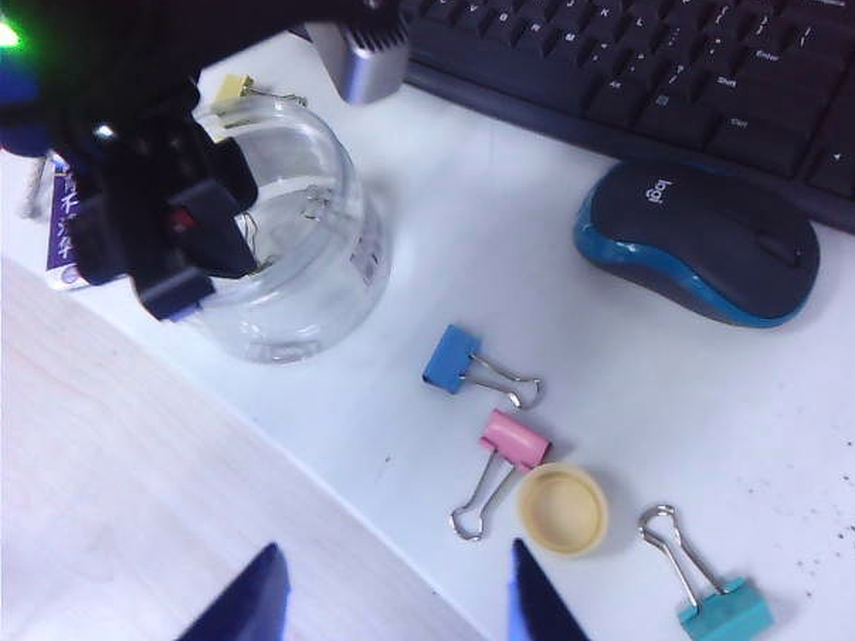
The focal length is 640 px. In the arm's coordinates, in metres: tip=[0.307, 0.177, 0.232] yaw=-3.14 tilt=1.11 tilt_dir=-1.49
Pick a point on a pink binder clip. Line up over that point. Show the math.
Pink binder clip: pixel (508, 438)
Going straight down, the gripper lands at: (507, 636)
Offset right in the picture: about 0.002 m
Offset up in the picture: about 0.067 m
Picture right, in the arm's axes = (cos(yaw), sin(yaw)) = (cos(-3.14), sin(-3.14)) = (-1.000, -0.002)
Picture up, in the arm's axes = (-sin(yaw), cos(yaw)) = (0.002, -1.000)
Move = offset right * picture right + offset up * picture up = 0.002 * (-1.000, -0.002) + 0.067 * (0.002, -1.000) = (-0.002, -0.067) m
Target = tip + move = (0.307, 0.177) + (-0.002, -0.067) = (0.305, 0.110) m
Length of the move = sqrt((-0.002)^2 + (-0.067)^2) = 0.067 m
Lined up already (within 0.02 m)? 0.067 >= 0.02, so no
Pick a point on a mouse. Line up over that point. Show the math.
Mouse: pixel (711, 240)
Going straight down, the gripper lands at: (507, 636)
Offset right in the picture: about 0.084 m
Offset up in the picture: about 0.134 m
Picture right, in the arm's axes = (cos(yaw), sin(yaw)) = (cos(-3.14), sin(-3.14)) = (-1.000, -0.002)
Picture up, in the arm's axes = (-sin(yaw), cos(yaw)) = (0.002, -1.000)
Move = offset right * picture right + offset up * picture up = 0.084 * (-1.000, -0.002) + 0.134 * (0.002, -1.000) = (-0.084, -0.134) m
Target = tip + move = (0.307, 0.177) + (-0.084, -0.134) = (0.223, 0.043) m
Length of the move = sqrt((-0.084)^2 + (-0.134)^2) = 0.158 m
Lined up already (within 0.02 m)? 0.158 >= 0.02, so no
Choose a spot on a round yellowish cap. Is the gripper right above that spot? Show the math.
Round yellowish cap: pixel (562, 502)
Going straight down, the gripper lands at: (507, 636)
Offset right in the picture: about 0.022 m
Offset up in the picture: about 0.044 m
Picture right, in the arm's axes = (cos(yaw), sin(yaw)) = (cos(-3.14), sin(-3.14)) = (-1.000, -0.002)
Picture up, in the arm's axes = (-sin(yaw), cos(yaw)) = (0.002, -1.000)
Move = offset right * picture right + offset up * picture up = 0.022 * (-1.000, -0.002) + 0.044 * (0.002, -1.000) = (-0.022, -0.044) m
Target = tip + move = (0.307, 0.177) + (-0.022, -0.044) = (0.285, 0.133) m
Length of the move = sqrt((-0.022)^2 + (-0.044)^2) = 0.049 m
Lined up (within 0.02 m)? 0.049 >= 0.02, so no
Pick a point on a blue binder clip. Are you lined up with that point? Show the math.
Blue binder clip: pixel (455, 353)
Going straight down, the gripper lands at: (507, 636)
Offset right in the picture: about -0.019 m
Offset up in the picture: about 0.105 m
Picture right, in the arm's axes = (cos(yaw), sin(yaw)) = (cos(-3.14), sin(-3.14)) = (-1.000, -0.002)
Picture up, in the arm's axes = (-sin(yaw), cos(yaw)) = (0.002, -1.000)
Move = offset right * picture right + offset up * picture up = -0.019 * (-1.000, -0.002) + 0.105 * (0.002, -1.000) = (0.019, -0.105) m
Target = tip + move = (0.307, 0.177) + (0.019, -0.105) = (0.326, 0.072) m
Length of the move = sqrt(0.019^2 + (-0.105)^2) = 0.107 m
Lined up (within 0.02 m)? 0.107 >= 0.02, so no
